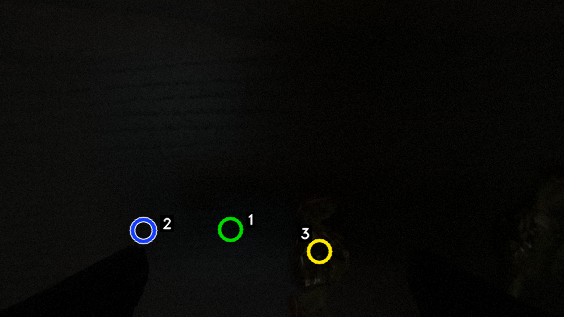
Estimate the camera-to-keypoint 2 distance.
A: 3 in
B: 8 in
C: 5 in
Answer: C
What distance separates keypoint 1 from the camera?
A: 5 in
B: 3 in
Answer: A
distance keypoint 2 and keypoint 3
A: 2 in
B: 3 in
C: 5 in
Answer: B
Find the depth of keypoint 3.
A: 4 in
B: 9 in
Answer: A
